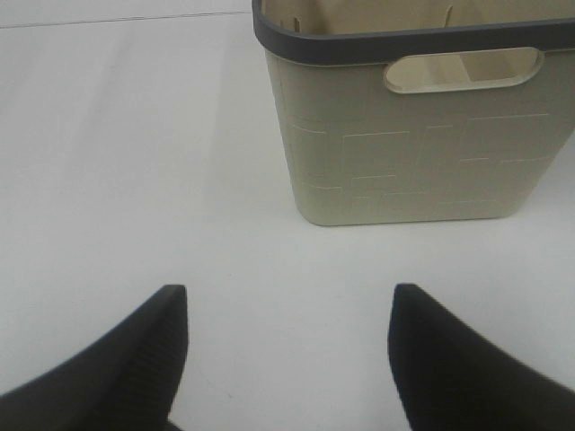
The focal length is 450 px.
**Question:** Estimate, in the real 3D scene, the distance from the white table at pixel (136,135) to the beige basket at pixel (413,153).
**Answer:** approximately 32.4 centimetres

**Question:** Estimate, in the real 3D scene, the distance from pixel (281,194) to pixel (429,357).
**Answer:** approximately 35.7 centimetres

**Question:** Estimate, in the real 3D scene, the distance from pixel (452,265) to pixel (117,248).
**Answer:** approximately 30.0 centimetres

**Question:** Estimate, in the real 3D scene, the distance from pixel (322,316) to pixel (498,176).
**Answer:** approximately 17.7 centimetres

**Question:** between the white table at pixel (136,135) and the beige basket at pixel (413,153) which is further from camera
**Answer:** the white table

**Question:** distance from camera to pixel (452,265)?
**Answer:** approximately 38.5 centimetres

